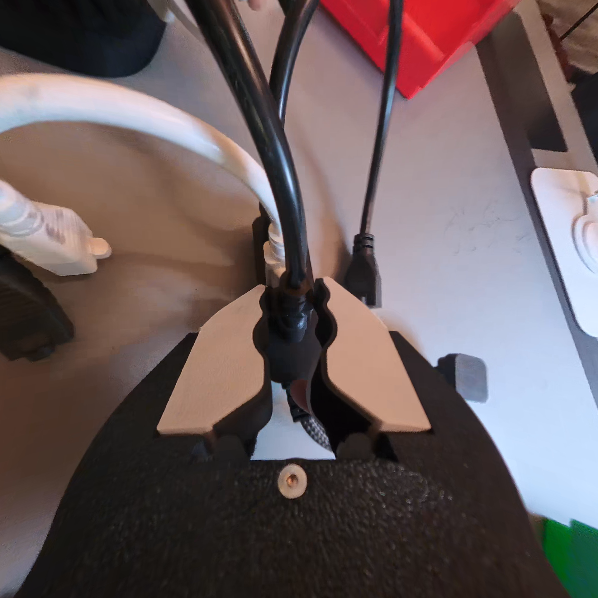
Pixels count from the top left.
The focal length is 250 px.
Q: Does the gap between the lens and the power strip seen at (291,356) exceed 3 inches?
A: yes
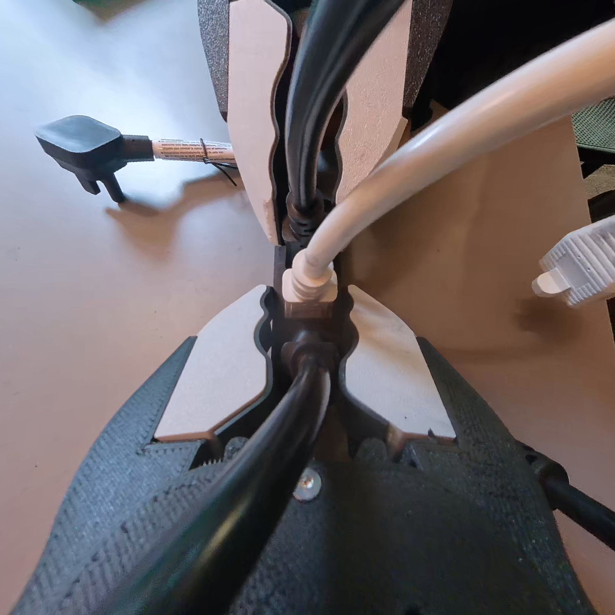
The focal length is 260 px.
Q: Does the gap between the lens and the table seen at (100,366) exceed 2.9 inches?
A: yes
